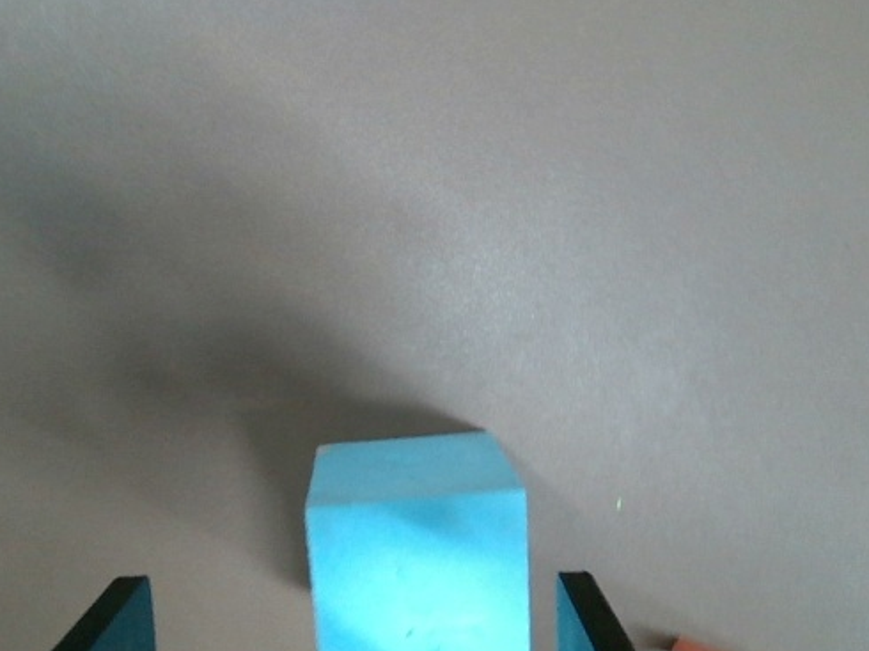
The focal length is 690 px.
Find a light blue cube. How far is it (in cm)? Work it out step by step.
Pixel: (415, 520)
Endpoints: (311, 574), (527, 557)
Span in the image = √((527 - 311)² + (574 - 557)²) = 217 px
Actual span ≈ 6.1 cm
Distance = focal length × actual span / span in the image = 690 × 6.1 / 217 = 19.4 cm
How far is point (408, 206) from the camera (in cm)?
23.3
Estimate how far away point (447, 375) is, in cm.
24.2
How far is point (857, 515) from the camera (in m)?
0.259
